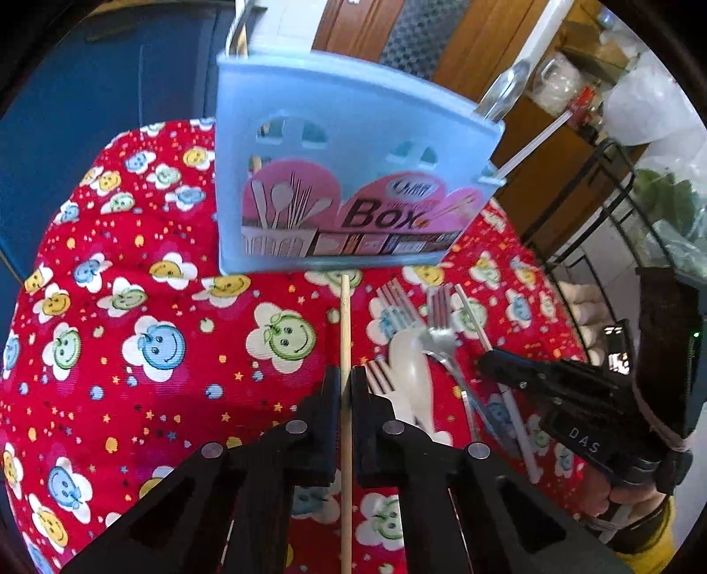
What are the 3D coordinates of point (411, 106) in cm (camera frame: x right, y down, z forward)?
(2.8, -8.6, 9.4)

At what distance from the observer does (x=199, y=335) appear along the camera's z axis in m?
0.131

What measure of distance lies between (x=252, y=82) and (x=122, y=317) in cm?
14.4

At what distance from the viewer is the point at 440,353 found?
184 millimetres

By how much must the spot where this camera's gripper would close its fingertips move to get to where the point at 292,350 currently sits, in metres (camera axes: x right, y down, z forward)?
(-0.031, -0.008, 0.019)

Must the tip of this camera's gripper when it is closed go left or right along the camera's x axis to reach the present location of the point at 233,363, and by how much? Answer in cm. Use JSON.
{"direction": "left", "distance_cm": 6.2}

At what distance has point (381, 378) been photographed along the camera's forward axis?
0.512 feet

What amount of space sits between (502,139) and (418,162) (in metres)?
1.194

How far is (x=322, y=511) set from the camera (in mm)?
110

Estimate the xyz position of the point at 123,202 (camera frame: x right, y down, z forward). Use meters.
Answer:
(-0.210, -0.093, 0.177)

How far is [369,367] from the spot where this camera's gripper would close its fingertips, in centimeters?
3.2

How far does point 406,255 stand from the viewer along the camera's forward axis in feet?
0.663

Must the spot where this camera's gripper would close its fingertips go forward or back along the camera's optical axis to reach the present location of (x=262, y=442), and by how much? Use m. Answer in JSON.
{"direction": "back", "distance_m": 0.059}

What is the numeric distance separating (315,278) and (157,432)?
0.435 feet

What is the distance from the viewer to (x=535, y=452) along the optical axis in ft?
0.520

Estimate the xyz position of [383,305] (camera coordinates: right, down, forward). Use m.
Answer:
(0.024, 0.002, 0.185)

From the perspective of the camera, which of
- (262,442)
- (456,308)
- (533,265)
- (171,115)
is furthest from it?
(171,115)

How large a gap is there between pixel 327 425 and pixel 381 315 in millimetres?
106

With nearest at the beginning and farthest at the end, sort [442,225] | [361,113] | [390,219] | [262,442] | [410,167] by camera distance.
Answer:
[262,442], [361,113], [410,167], [390,219], [442,225]

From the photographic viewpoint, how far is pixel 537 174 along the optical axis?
0.717 metres

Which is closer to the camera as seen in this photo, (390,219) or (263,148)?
(263,148)

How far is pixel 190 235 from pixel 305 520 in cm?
20.8

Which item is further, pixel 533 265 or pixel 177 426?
pixel 533 265

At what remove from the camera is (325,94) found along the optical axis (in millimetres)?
85

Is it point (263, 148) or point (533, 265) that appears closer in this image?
point (263, 148)

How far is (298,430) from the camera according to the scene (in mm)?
78

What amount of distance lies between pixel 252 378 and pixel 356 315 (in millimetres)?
74
